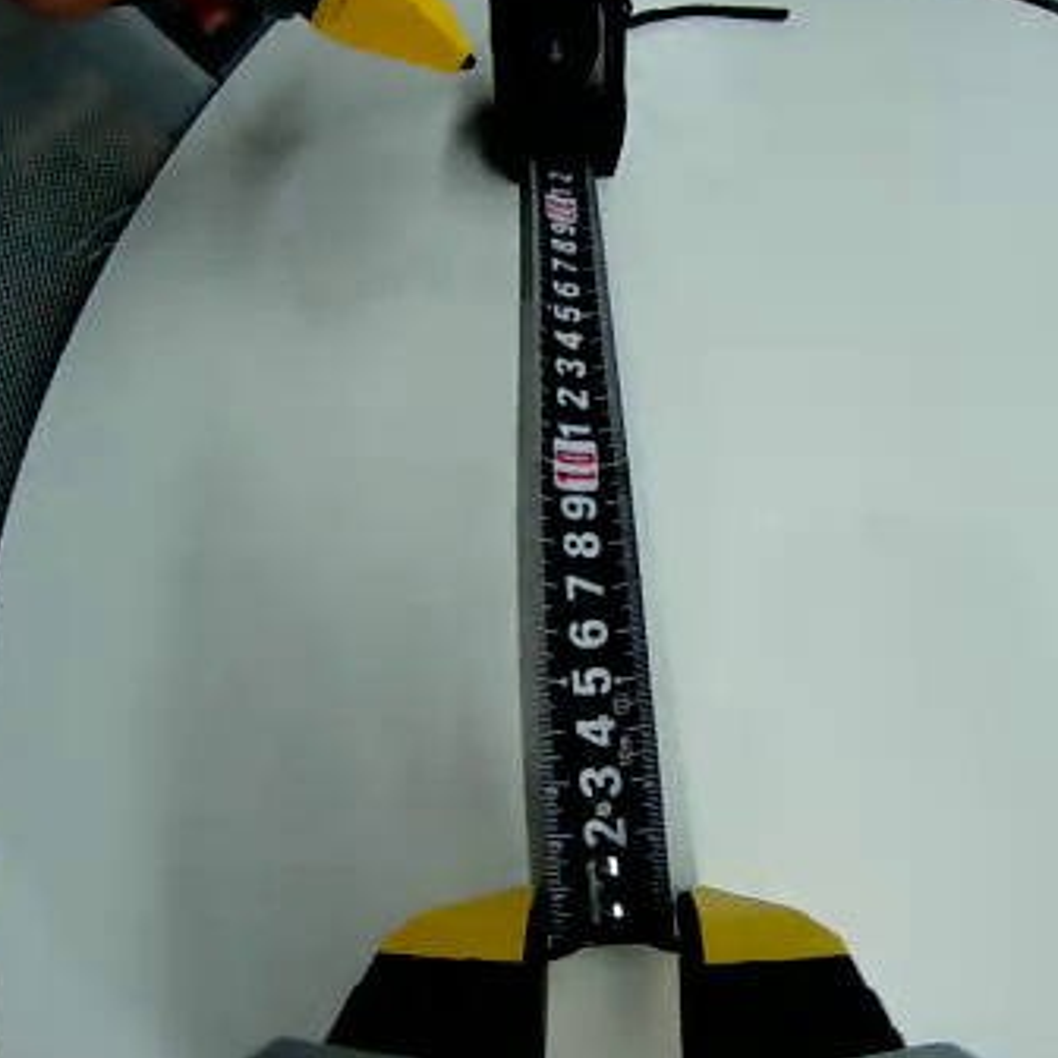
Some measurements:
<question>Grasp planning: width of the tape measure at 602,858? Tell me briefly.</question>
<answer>In reality, the tape measure at 602,858 is 22 mm wide.</answer>
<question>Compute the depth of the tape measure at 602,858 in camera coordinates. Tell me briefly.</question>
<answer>The tape measure at 602,858 lies at roughly 109 mm from the camera.</answer>
